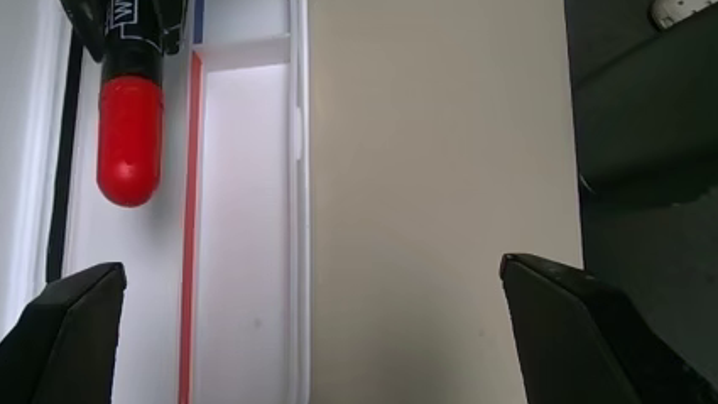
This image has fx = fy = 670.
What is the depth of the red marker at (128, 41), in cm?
19.3
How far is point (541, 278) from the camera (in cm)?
10.4
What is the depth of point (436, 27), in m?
0.231
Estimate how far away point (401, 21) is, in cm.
23.4
